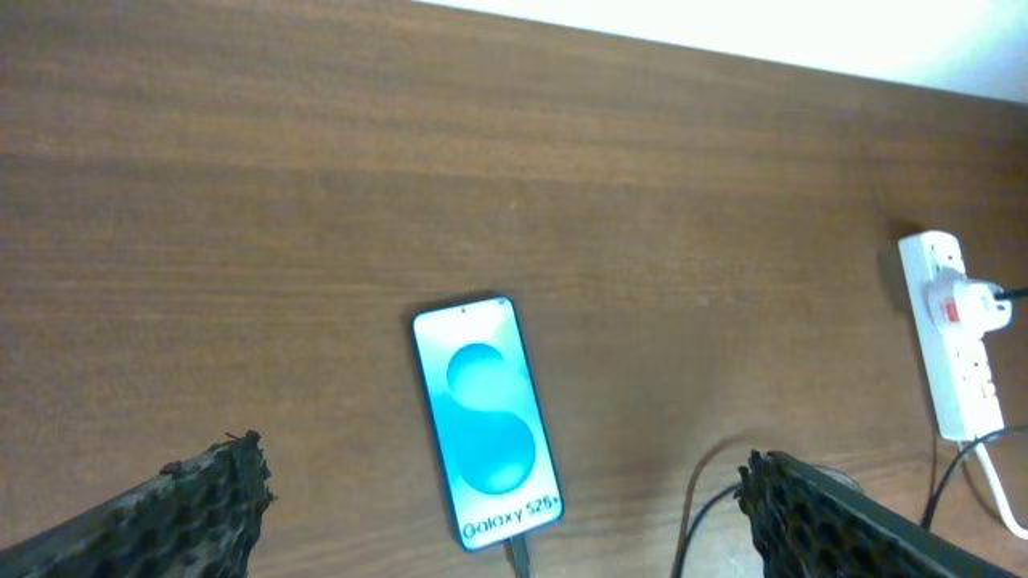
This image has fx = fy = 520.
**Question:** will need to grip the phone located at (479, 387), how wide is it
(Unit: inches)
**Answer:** Around 2.8 inches.

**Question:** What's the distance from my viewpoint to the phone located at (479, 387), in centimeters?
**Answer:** Around 35.4 centimeters.

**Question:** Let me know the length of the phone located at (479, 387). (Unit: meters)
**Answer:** Around 0.156 meters.

